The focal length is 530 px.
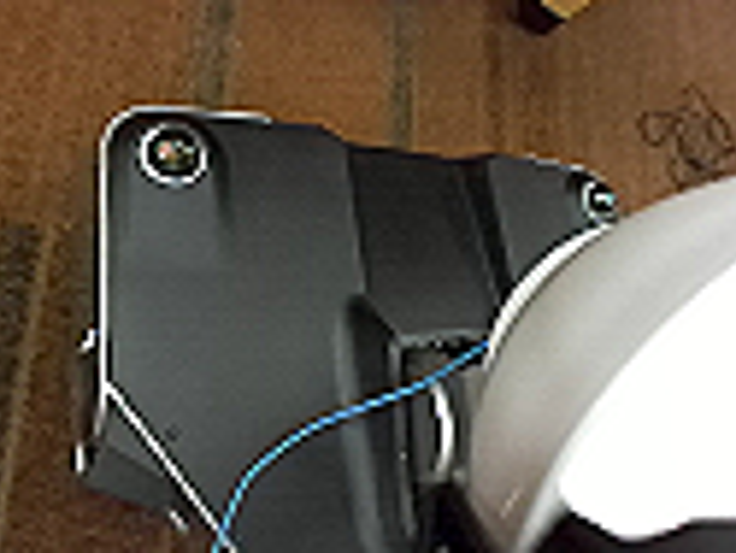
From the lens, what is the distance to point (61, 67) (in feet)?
2.33

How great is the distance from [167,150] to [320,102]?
45.7 centimetres

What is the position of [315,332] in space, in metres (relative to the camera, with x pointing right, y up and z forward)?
(-0.046, -0.049, 0.472)

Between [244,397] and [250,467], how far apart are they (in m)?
0.06

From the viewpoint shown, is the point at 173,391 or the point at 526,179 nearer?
the point at 173,391

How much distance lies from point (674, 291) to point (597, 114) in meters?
1.22

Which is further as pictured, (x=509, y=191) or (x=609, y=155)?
(x=609, y=155)

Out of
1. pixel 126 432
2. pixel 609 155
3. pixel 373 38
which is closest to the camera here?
pixel 126 432

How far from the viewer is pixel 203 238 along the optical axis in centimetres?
46.5

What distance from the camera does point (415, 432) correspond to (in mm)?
435

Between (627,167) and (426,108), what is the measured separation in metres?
0.57

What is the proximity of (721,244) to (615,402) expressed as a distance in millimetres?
54

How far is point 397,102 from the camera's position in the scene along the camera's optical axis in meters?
0.96

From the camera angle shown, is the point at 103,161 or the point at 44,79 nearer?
the point at 103,161

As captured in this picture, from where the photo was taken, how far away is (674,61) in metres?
1.34

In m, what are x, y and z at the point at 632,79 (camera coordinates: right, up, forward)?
(0.652, 0.486, 1.283)

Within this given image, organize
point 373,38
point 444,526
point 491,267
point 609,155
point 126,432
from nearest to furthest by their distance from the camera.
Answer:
point 444,526 < point 126,432 < point 491,267 < point 373,38 < point 609,155

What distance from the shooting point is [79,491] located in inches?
24.83

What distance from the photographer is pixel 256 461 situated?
0.42 meters

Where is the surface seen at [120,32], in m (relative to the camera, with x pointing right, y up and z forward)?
(-0.339, 0.337, 0.752)

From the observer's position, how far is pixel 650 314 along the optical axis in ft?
0.49

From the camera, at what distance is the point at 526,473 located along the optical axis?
0.530 ft

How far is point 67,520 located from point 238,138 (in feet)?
1.57
